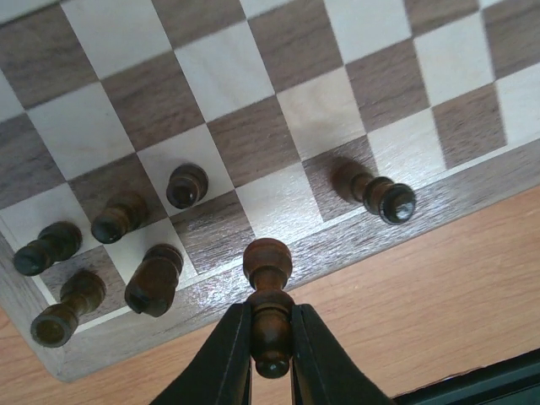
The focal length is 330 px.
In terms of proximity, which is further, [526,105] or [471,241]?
[471,241]

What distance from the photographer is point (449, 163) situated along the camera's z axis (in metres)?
0.149

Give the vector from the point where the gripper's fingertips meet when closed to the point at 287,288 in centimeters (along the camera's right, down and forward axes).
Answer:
(0.8, 0.5, 6.0)

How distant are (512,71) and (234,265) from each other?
0.488ft

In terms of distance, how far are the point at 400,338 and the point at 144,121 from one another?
184 millimetres

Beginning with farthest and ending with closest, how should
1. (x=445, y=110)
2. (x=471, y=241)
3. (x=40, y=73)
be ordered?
(x=471, y=241) → (x=445, y=110) → (x=40, y=73)

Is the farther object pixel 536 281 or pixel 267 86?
pixel 536 281

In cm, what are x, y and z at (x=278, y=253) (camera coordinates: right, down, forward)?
(0.4, 1.7, 11.0)

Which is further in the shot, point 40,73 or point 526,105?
point 526,105

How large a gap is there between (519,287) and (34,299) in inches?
10.27

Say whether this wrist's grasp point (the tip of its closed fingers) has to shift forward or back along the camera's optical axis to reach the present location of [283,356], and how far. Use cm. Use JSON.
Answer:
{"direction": "back", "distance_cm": 1.7}

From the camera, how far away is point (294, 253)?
5.96 inches

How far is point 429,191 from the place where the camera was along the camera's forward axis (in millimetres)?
151

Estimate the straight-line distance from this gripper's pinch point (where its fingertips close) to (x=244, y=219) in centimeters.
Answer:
5.8

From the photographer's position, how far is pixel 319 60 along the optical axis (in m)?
0.132

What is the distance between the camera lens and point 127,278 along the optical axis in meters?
0.145

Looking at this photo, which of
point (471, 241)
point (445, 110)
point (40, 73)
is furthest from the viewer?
point (471, 241)

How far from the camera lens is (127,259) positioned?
143 mm

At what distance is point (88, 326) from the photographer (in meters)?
0.148

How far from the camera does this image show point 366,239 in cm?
15.3

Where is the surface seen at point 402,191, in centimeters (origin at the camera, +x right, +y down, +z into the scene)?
(4.2, -0.4, 10.1)

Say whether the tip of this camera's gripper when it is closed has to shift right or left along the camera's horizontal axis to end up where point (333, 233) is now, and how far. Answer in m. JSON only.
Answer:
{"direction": "right", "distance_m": 0.029}

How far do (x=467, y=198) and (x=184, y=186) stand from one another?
129 millimetres

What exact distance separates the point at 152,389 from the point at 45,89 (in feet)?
0.536

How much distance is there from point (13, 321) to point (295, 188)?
0.137 meters

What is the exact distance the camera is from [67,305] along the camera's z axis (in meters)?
0.124

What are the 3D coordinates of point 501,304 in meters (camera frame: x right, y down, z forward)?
(0.143, 0.061, 0.199)
